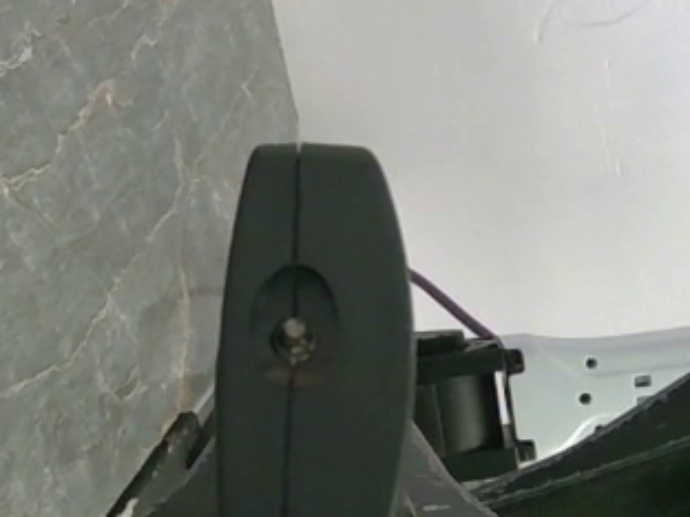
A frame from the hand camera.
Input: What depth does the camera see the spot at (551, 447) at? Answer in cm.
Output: 48.3
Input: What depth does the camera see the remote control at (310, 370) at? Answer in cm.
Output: 6.8
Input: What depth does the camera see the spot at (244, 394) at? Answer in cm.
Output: 6.7
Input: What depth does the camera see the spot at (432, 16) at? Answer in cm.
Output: 75.5
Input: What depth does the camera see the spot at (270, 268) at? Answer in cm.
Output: 7.1
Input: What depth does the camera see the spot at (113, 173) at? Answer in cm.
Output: 43.1
